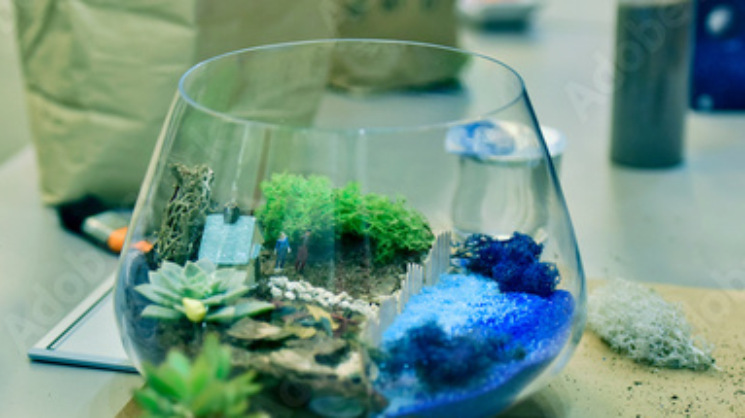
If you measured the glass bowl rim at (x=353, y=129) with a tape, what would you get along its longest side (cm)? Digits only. 17.8
